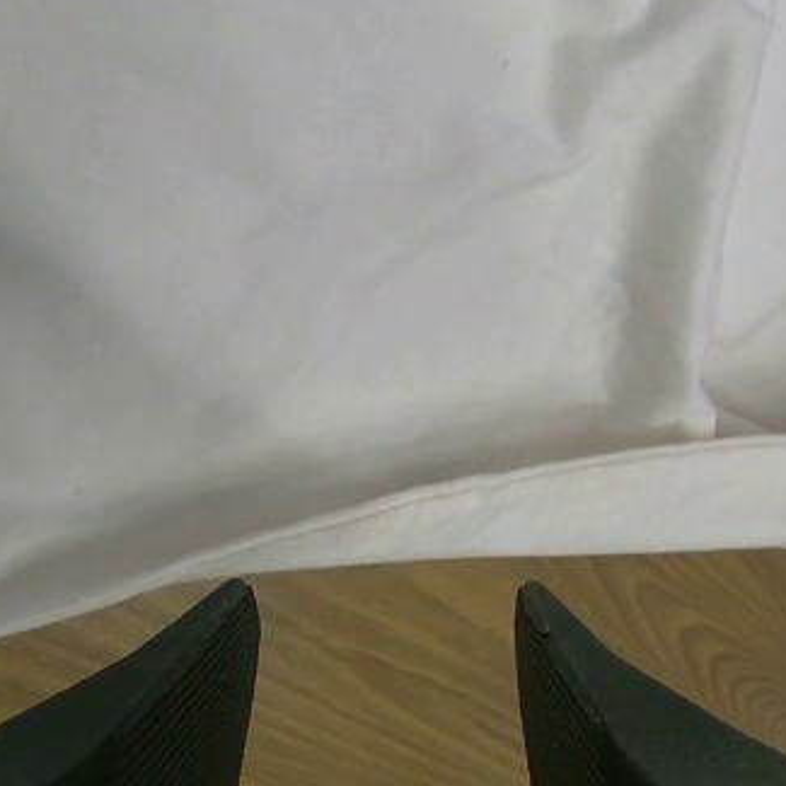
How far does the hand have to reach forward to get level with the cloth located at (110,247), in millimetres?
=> 75
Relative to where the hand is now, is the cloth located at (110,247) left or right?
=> left
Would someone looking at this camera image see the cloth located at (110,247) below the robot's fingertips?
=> no
